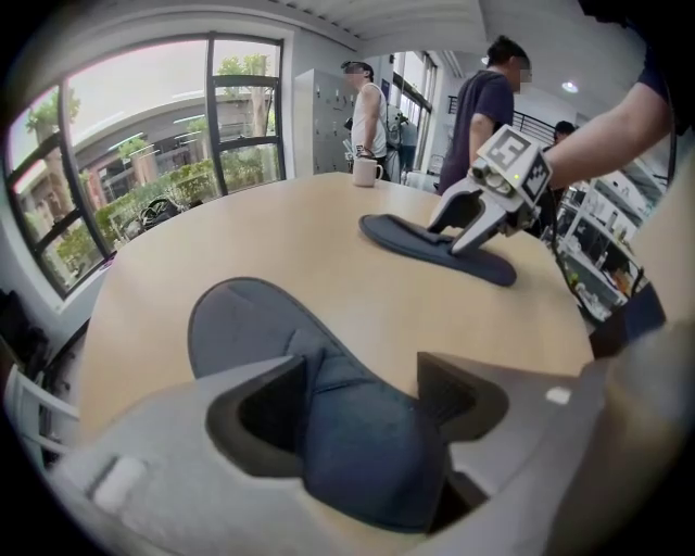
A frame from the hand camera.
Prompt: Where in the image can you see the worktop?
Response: (326, 239)

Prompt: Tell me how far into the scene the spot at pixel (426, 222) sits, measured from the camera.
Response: The camera is separated from the spot at pixel (426, 222) by 33.4cm.

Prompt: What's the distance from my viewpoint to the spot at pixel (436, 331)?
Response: The distance between the lens and the spot at pixel (436, 331) is 13.8cm.

